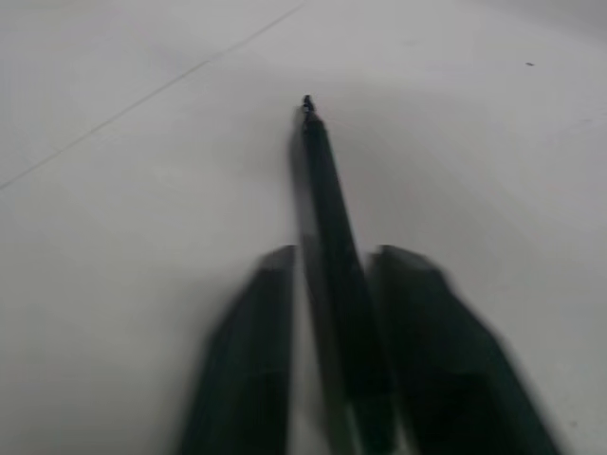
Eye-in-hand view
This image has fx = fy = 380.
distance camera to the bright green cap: Can't see any bright green cap
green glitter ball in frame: No
3D distance between pixel [194, 74] and pixel [507, 191]: 122 mm
3D dist pixel [409, 171] to pixel [255, 185]: 46 mm
marker position in the image: [322, 180]
